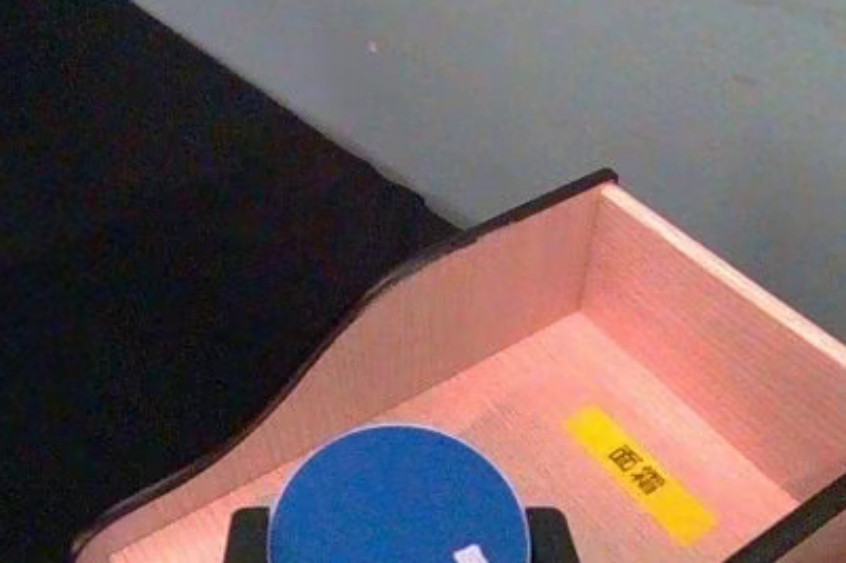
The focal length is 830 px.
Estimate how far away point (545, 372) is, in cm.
27.0
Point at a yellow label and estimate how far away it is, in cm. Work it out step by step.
Position in the image: (629, 464)
Endpoints: (578, 411), (701, 534)
Size in the image = √((701 − 578)² + (534 − 411)²) = 174 px
True size ≈ 5.0 cm
Distance from the camera = focal length × true size ÷ size in the image = 830 × 5.0 ÷ 174 = 23.9 cm
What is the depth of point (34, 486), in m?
0.349
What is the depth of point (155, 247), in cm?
45.6
